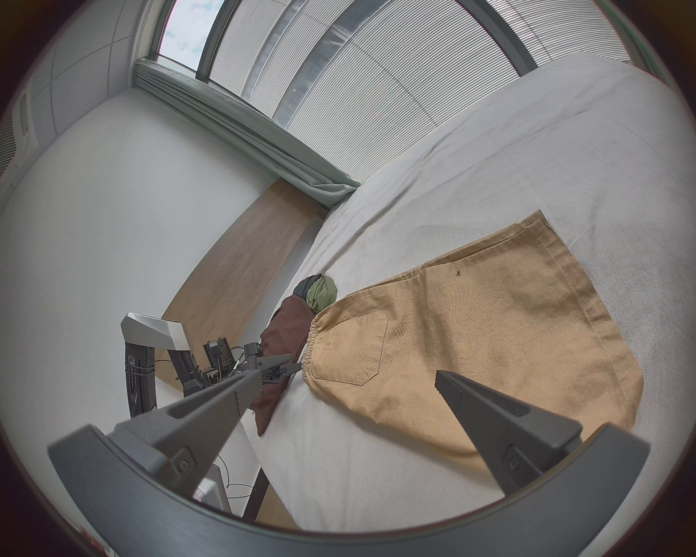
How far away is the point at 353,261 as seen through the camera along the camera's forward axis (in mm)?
561

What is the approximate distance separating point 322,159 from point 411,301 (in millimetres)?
1191

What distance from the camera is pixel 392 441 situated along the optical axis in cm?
18.0

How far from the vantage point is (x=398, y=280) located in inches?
12.37

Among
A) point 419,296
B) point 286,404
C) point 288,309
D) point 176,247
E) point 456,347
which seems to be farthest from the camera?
point 176,247

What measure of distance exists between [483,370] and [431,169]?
56.8 centimetres

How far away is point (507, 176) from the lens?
0.821 feet

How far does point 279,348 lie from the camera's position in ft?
1.639

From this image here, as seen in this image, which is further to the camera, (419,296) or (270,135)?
(270,135)

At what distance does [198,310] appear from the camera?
2.495 ft

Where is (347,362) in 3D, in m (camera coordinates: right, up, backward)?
(0.001, -0.129, -0.276)

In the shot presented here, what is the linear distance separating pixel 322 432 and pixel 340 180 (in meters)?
1.317

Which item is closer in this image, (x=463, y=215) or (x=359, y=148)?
(x=463, y=215)

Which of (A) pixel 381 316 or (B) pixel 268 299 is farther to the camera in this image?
(B) pixel 268 299

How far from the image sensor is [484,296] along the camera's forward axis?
0.191 m

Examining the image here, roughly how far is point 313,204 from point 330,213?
0.163m

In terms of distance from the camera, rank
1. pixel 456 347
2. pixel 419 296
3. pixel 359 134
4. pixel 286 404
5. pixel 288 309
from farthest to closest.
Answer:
pixel 359 134, pixel 288 309, pixel 286 404, pixel 419 296, pixel 456 347

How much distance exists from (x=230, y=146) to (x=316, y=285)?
1.413 meters

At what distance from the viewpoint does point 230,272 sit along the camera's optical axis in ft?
2.978

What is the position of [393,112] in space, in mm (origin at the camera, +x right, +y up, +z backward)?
(255, 927, -822)

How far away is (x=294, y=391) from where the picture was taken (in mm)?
405

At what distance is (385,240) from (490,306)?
0.334 metres

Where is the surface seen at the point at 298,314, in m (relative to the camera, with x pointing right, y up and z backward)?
(-0.150, -0.108, -0.562)
